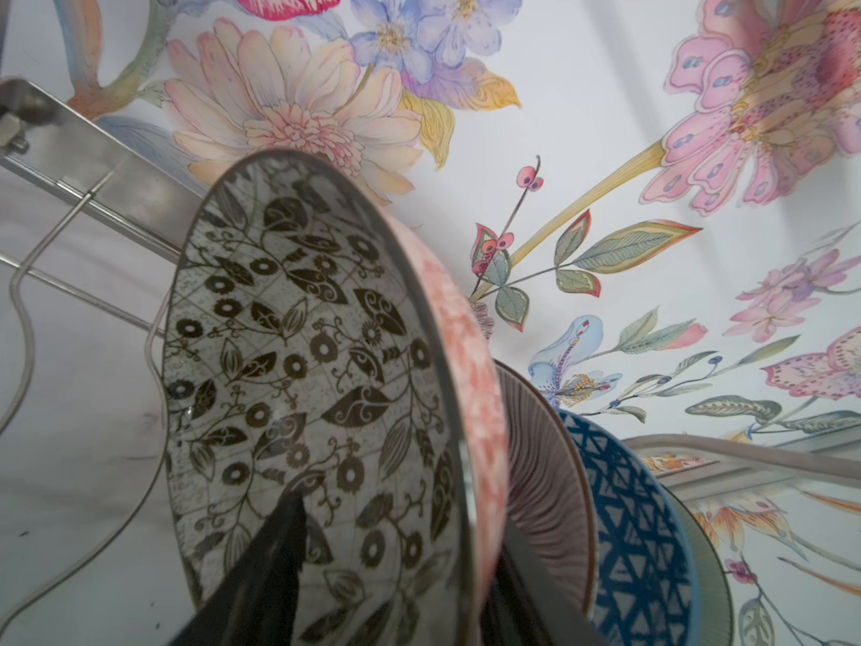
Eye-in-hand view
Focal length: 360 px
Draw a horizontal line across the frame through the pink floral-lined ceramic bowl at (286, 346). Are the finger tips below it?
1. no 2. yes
2.

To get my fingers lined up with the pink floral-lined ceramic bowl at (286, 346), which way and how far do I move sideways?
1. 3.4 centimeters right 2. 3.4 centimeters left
2.

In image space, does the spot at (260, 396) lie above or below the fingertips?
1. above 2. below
1.

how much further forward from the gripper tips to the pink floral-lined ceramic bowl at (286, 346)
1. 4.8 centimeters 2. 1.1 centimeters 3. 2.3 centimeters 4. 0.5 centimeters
1.

